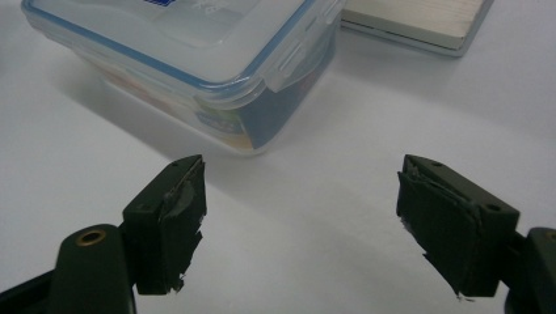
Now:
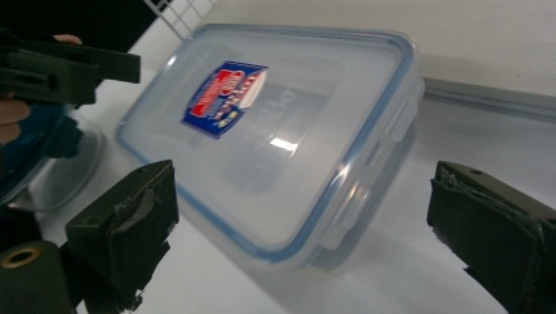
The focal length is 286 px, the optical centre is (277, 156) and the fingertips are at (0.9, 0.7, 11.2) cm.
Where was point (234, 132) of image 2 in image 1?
[184, 1]
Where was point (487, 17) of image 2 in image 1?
out of view
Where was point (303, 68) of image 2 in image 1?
out of view
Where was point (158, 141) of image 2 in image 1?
[88, 10]
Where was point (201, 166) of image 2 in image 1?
[145, 27]
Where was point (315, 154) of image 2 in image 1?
[269, 8]
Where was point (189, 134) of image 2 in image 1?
[131, 2]
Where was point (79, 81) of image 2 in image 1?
out of view
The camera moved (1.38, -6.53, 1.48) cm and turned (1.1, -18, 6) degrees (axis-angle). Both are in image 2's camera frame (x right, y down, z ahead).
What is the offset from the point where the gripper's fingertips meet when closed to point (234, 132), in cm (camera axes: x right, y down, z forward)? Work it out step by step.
Same point in image 1: (184, 1)
Lens distortion: small
Without the rotation = (184, 1) rotated by (-1.1, 18, -6) degrees = (263, 22)
Shift in y = 22 − 132 = -110 px
Pixels from centre = 22 − 156 = -134 px
Depth = (focal length × move down − pixels from centre × move ahead) ÷ shift = (286 × (-6.53) − (-134) × 1.48) ÷ (-110) = (-1867.58 − (-198.32)) ÷ (-110) = -1669.26 ÷ (-110) = 15.2 cm
Right of the camera = (x − centre x) × depth ÷ focal length = (234 − 277) × 15.2 ÷ 286 = -2.3 cm
Down from the camera = (y − centre y) × depth ÷ focal length = (132 − 156) × 15.2 ÷ 286 = -1.3 cm
Offset = (right, down, depth) − fingertips = (-2.3, -1.3, 15.2) − (0.9, 0.7, 11.2) = (-3.2, -2.0, 4.0) cm
Would closing now pinch that exact spot? no
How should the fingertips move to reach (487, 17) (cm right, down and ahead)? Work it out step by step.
Same point in image 1: out of view, so can't triangulate
Depth by eye ≈ 17.9 cm
Right of the camera ≈ 13.3 cm
Down from the camera ≈ -8.8 cm
Offset = (right, down, depth) − fingertips = (13.3, -8.8, 17.9) − (0.9, 0.7, 11.2) = (12.4, -9.5, 6.7) cm
Would closing now pinch that exact spot? no
